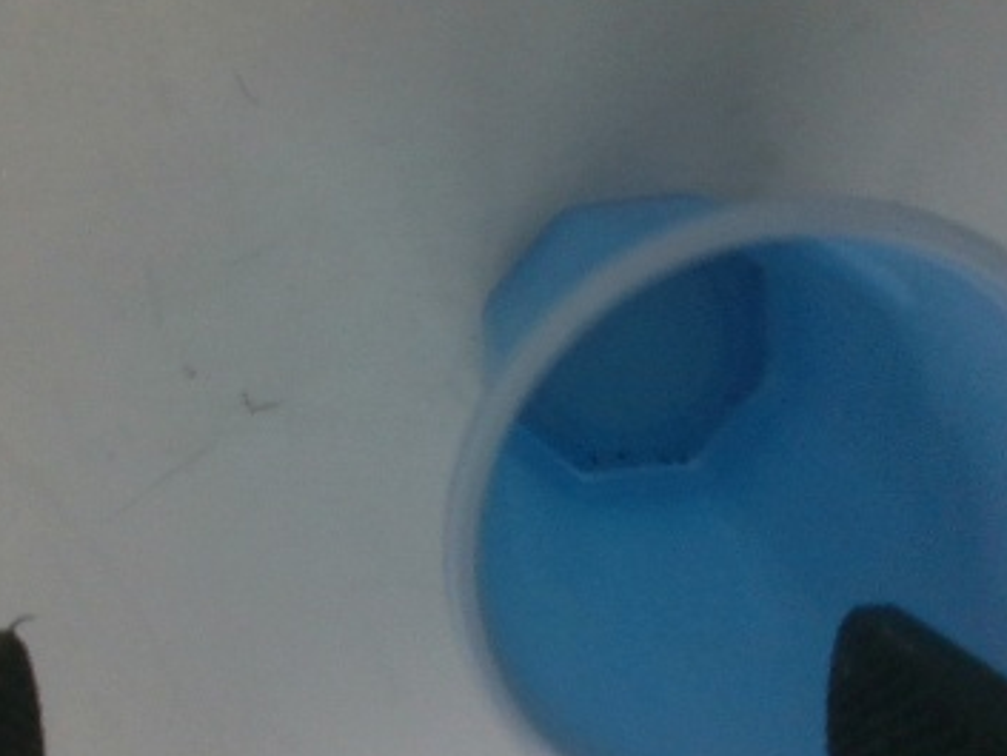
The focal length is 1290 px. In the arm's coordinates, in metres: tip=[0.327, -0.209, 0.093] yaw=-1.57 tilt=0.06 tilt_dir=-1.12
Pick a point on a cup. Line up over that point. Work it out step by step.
Cup: at (794, 526)
Going straight down, the gripper lands at: (392, 366)
Gap right in the picture ≈ 0.061 m
Gap up in the picture ≈ -0.024 m
Picture right, in the arm's axes = (cos(yaw), sin(yaw)) = (cos(-1.57), sin(-1.57)) = (0.001, -1.000)
Picture up, in the arm's axes = (-sin(yaw), cos(yaw)) = (1.000, 0.001)
Move = gap right · picture right + gap up · picture up = 0.061 · (0.001, -1.000) + (-0.024) · (1.000, 0.001) = (-0.024, -0.061) m
Goal = tip + move = (0.327, -0.209) + (-0.024, -0.061) = (0.303, -0.270) m
Length of the move = √((-0.024)² + (-0.061)²) = 0.066 m
Lined up before moving (within 0.02 m)? 0.066 ≥ 0.02, so no
